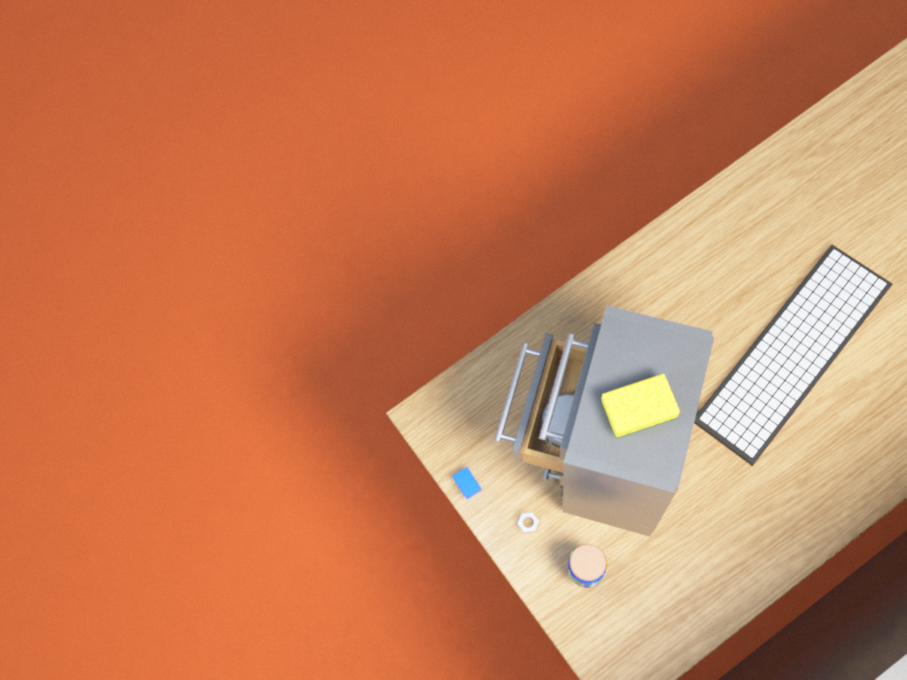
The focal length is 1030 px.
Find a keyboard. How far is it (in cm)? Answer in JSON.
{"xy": [791, 354], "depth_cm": 186.0}
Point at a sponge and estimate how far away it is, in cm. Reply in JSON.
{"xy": [639, 405], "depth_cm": 141.3}
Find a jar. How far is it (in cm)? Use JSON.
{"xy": [587, 566], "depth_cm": 168.3}
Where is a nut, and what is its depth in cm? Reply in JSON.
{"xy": [523, 518], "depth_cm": 180.8}
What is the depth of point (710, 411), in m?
1.84
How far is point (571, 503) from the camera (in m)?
1.71
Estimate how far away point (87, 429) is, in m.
2.87
